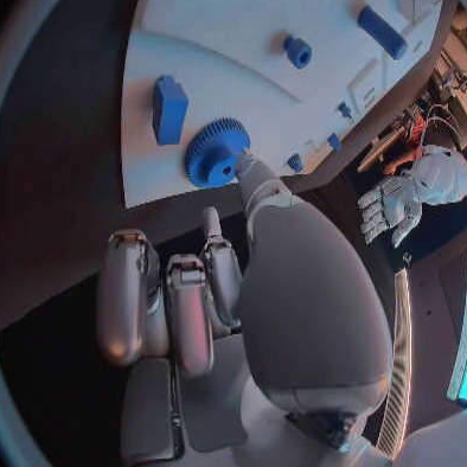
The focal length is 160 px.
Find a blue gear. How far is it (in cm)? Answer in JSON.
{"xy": [210, 159], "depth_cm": 11.7}
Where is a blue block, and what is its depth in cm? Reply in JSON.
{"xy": [168, 97], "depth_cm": 5.4}
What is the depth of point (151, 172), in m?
0.107
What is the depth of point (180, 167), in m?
0.125
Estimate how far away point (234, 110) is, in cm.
10.9
